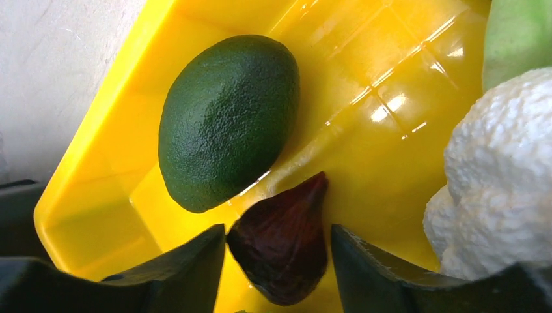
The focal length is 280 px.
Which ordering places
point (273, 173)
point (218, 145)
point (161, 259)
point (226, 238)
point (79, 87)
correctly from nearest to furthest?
1. point (161, 259)
2. point (218, 145)
3. point (226, 238)
4. point (273, 173)
5. point (79, 87)

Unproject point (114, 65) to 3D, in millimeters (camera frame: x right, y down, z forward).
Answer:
(-69, -39, 117)

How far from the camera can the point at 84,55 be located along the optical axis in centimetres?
22.4

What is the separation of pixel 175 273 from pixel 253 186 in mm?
97

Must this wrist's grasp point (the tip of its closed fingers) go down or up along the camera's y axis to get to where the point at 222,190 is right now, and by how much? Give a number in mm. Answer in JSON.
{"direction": "up", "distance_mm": 22}

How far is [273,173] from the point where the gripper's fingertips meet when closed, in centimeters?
3.4

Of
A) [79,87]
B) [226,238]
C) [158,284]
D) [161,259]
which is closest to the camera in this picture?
[158,284]

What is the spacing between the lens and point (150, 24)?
0.343 feet

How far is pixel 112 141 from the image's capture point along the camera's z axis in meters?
0.150

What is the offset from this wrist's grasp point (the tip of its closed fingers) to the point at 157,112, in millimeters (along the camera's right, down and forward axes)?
(-63, -61, 3)

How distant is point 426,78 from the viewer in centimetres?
11.9

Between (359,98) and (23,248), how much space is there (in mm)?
231

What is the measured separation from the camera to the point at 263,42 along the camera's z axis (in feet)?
0.359

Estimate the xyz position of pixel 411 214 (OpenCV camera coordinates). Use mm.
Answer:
(62, 26, 133)

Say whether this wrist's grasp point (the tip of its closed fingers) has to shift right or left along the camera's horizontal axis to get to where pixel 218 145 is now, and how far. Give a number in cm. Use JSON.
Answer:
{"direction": "left", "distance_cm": 2.3}

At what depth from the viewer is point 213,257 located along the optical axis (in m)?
0.116

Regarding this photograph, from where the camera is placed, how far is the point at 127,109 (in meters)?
0.133

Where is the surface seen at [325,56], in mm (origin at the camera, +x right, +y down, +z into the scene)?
(22, -50, 136)

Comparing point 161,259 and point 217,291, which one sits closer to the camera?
point 161,259

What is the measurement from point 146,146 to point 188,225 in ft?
0.222

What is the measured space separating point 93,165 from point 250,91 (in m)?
0.112

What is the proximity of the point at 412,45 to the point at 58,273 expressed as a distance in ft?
0.441

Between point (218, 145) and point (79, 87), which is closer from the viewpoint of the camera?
point (218, 145)

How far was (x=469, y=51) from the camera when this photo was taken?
110mm

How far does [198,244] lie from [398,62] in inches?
4.41

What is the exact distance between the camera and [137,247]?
0.707 ft

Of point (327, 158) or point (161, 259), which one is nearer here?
point (161, 259)
